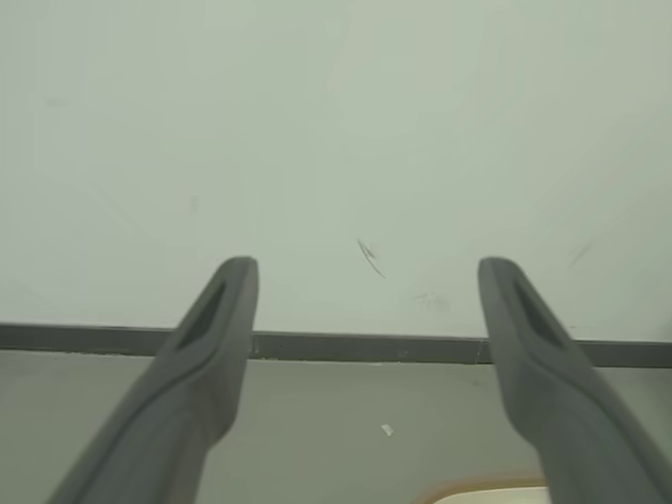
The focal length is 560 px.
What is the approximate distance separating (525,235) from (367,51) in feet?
0.93

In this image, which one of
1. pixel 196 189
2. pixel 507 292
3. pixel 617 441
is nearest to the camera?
pixel 617 441

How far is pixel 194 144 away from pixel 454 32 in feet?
0.94

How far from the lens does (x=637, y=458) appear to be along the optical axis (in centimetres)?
6.9

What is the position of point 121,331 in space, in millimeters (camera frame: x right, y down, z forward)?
(-273, 101, 753)

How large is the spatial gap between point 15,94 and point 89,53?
9.5 centimetres

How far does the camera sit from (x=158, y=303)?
0.73m

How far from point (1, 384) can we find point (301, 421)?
14.09 inches

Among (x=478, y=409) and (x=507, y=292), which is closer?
(x=507, y=292)

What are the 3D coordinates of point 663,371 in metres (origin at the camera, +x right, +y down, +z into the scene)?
(0.447, 0.164, 0.745)

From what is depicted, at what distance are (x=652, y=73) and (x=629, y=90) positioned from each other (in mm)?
26

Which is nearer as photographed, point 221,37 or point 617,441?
point 617,441

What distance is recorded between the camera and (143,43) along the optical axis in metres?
0.53

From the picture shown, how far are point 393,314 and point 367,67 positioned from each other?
0.33 m

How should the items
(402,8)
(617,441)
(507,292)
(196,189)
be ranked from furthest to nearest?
(196,189) > (402,8) > (507,292) > (617,441)

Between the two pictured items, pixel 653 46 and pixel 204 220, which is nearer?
pixel 653 46

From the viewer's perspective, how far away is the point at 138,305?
2.403 ft

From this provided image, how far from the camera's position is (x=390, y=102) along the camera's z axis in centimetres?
54.9

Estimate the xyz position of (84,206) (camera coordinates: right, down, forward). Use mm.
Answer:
(-280, -51, 645)

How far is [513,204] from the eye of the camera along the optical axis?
0.61 meters

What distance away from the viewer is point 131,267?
69.5 centimetres

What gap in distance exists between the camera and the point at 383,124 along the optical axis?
22.20 inches

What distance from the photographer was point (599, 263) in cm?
66.0
